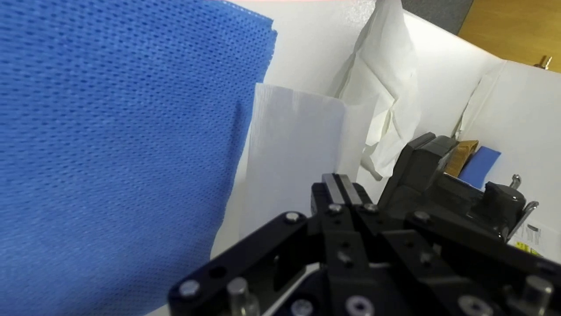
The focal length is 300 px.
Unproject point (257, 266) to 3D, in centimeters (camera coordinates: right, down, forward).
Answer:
(-0.6, 3.4, 9.4)

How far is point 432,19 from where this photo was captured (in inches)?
106.31

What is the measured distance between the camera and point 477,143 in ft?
4.323

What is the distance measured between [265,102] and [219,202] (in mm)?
98

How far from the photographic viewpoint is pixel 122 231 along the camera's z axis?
19.4 cm

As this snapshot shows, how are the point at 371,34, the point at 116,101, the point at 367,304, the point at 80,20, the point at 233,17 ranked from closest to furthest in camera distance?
the point at 367,304, the point at 80,20, the point at 116,101, the point at 233,17, the point at 371,34

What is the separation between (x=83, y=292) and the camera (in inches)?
7.55

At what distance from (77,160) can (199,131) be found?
7.4 centimetres

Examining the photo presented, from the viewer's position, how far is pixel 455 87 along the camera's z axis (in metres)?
0.753

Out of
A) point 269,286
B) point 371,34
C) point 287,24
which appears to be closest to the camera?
point 269,286

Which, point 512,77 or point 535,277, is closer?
point 535,277

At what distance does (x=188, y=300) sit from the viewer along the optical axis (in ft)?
0.258

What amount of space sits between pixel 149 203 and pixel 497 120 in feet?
4.963

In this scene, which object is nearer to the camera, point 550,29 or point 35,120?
point 35,120

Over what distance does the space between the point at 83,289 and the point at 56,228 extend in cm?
5.7

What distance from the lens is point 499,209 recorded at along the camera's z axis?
623mm

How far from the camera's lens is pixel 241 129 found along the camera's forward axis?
23.6 cm

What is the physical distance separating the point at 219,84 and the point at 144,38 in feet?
0.185

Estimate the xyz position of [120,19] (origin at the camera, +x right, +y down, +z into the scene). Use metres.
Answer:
(-0.071, -0.064, 0.138)

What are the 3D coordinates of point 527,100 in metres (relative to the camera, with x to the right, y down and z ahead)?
(1.009, -0.228, 1.207)

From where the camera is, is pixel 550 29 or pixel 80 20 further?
pixel 550 29

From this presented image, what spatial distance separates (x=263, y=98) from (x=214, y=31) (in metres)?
0.056

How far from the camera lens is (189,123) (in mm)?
195
